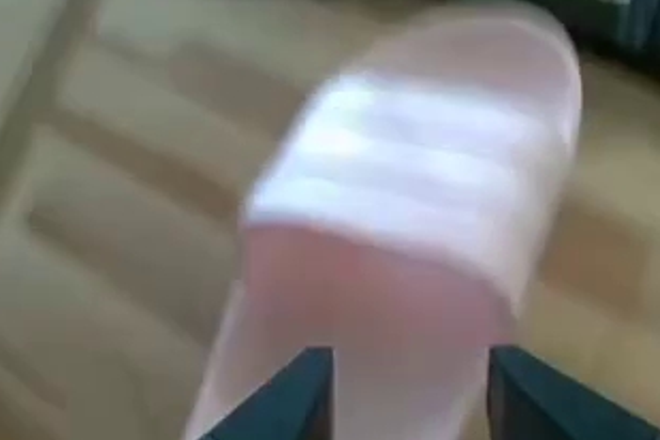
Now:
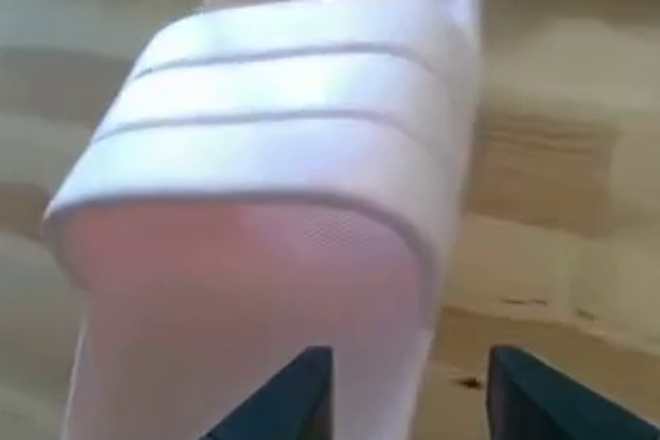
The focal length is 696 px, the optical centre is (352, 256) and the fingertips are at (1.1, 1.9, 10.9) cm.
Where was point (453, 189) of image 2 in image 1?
[532, 267]
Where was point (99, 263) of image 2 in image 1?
[267, 259]
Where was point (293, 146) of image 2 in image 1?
[422, 208]
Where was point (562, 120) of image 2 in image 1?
[619, 223]
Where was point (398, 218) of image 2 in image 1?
[487, 285]
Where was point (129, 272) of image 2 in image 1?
[286, 270]
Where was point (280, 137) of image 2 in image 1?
[415, 198]
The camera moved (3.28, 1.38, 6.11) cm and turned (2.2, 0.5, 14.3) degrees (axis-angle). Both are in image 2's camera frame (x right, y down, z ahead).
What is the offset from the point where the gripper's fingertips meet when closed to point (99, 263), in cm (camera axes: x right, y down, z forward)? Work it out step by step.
In image 1: (267, 259)
Lens distortion: small
With the camera's turn undone = (267, 259) rotated by (-2.2, -0.5, -14.3) degrees = (267, 307)
Shift in x = 267 − 99 = 168 px
Pixels from centre = 267 − 352 = -85 px
Depth = (focal length × move right − pixels from centre × move ahead) ÷ shift = (696 × 3.28 − (-85) × 6.11) ÷ 168 = (2282.88 − (-519.35)) ÷ 168 = 2802.23 ÷ 168 = 16.7 cm
Right of the camera = (x − centre x) × depth ÷ focal length = (99 − 352) × 16.7 ÷ 696 = -6.1 cm
Down from the camera = (y − centre y) × depth ÷ focal length = (263 − 256) × 16.7 ÷ 696 = 0.2 cm
Offset = (right, down, depth) − fingertips = (-6.1, 0.2, 16.7) − (1.1, 1.9, 10.9) = (-7.2, -1.7, 5.8) cm
Between the fingers? no
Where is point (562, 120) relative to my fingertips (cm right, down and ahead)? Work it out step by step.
In image 1: (619, 223)
Lens distortion: small
With the camera's turn undone = (619, 223) rotated by (-2.2, -0.5, -14.3) degrees = (598, 186)
Shift in y = 186 − 120 = 66 px
Pixels from centre = 186 − 256 = -70 px
Depth = (focal length × move down − pixels from centre × move ahead) ÷ shift = (696 × 1.38 − (-70) × 6.11) ÷ 66 = (960.48 − (-427.7)) ÷ 66 = 1388.18 ÷ 66 = 21.0 cm
Right of the camera = (x − centre x) × depth ÷ focal length = (562 − 352) × 21.0 ÷ 696 = 6.3 cm
Down from the camera = (y − centre y) × depth ÷ focal length = (120 − 256) × 21.0 ÷ 696 = -4.1 cm
Offset = (right, down, depth) − fingertips = (6.3, -4.1, 21.0) − (1.1, 1.9, 10.9) = (5.2, -6.0, 10.1) cm
Between the fingers? no
